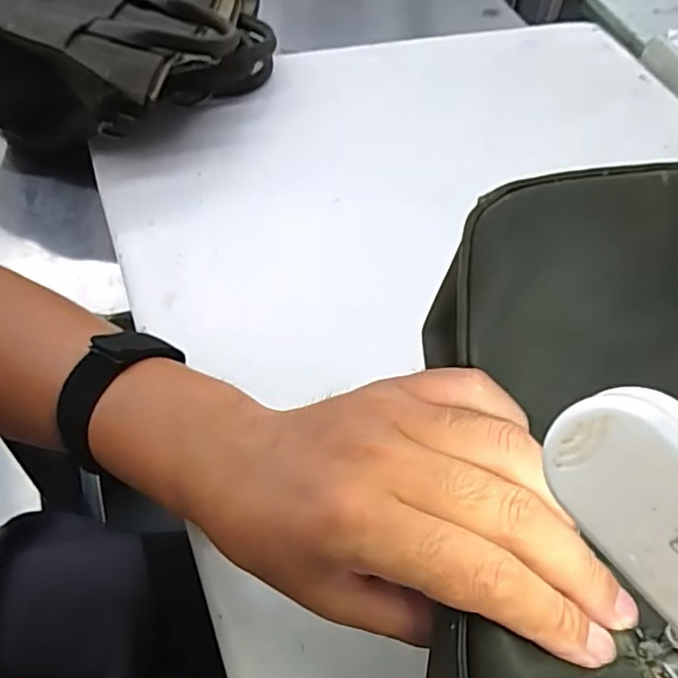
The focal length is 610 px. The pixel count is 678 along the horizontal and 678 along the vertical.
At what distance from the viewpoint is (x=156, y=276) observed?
1.595 feet

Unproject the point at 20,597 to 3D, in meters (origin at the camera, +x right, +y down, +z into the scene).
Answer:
(-0.228, 0.186, 0.400)

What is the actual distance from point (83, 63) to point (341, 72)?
0.866 feet

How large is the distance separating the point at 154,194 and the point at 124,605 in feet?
1.10

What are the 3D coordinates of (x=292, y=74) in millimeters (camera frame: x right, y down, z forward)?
(-49, -254, 662)

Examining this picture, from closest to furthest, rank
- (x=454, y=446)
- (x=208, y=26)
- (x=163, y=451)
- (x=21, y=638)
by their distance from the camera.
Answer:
(x=454, y=446)
(x=163, y=451)
(x=21, y=638)
(x=208, y=26)

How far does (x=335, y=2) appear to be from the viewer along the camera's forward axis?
2.798 ft

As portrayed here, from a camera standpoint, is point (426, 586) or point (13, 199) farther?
point (13, 199)

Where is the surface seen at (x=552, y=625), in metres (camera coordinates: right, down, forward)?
(0.063, 0.086, 0.173)

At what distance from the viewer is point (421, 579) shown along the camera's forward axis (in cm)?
17.2

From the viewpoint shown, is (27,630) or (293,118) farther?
(293,118)

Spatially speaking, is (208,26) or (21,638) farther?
(208,26)

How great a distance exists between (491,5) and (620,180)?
726 millimetres

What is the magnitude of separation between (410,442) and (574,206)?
3.62 inches

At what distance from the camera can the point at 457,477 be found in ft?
0.61

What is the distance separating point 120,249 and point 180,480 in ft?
1.02

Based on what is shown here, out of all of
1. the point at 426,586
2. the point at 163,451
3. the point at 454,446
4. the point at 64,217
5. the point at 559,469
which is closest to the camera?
the point at 559,469

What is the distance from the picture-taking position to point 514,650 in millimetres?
177

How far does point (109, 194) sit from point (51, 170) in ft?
0.32

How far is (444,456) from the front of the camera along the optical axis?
192mm

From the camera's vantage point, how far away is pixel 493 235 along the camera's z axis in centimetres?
21.8

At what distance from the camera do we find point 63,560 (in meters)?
0.44

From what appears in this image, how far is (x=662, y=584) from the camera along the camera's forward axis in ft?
0.31
